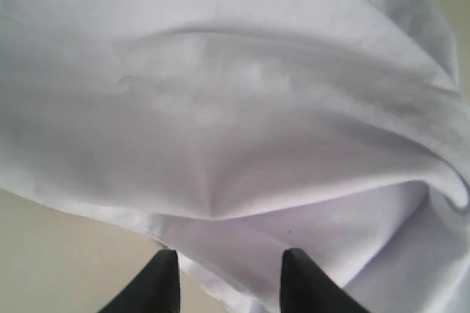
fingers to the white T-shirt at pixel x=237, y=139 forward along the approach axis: 8.7cm
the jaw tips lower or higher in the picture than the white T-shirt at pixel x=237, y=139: lower
